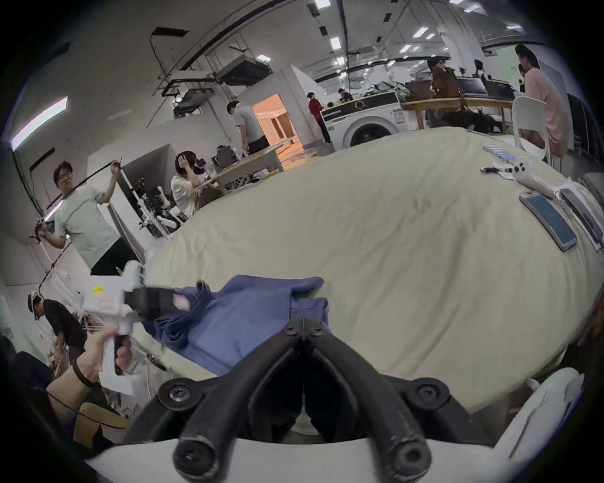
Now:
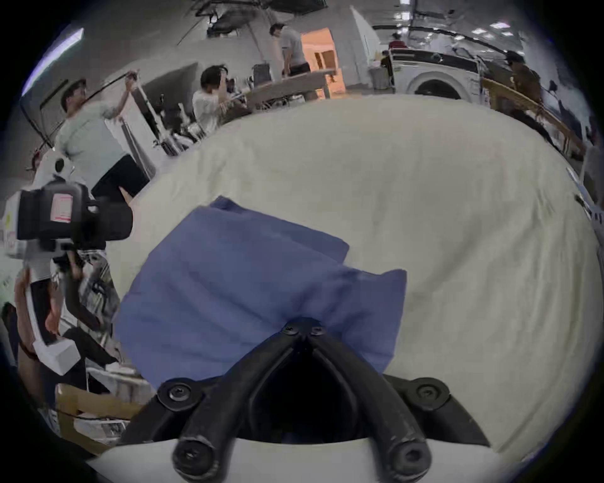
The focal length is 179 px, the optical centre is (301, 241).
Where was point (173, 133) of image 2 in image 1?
[156, 215]
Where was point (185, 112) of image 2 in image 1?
[164, 195]
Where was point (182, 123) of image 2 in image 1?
[163, 205]
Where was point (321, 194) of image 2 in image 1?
[255, 261]
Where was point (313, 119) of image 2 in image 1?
[262, 203]
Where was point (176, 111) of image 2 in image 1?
[156, 192]
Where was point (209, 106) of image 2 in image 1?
[186, 190]
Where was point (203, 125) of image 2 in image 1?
[182, 208]
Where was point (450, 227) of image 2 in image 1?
[313, 261]
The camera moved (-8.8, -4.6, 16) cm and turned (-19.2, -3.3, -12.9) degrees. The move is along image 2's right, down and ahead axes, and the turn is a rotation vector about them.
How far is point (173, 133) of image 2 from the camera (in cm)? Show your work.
Same point in image 1: (156, 215)
Lens distortion: too large to triangulate
Depth by eye ≈ 207.4 cm
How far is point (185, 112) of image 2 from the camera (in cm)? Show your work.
Same point in image 1: (164, 195)
Lens distortion: too large to triangulate
Depth by eye ≈ 203.0 cm
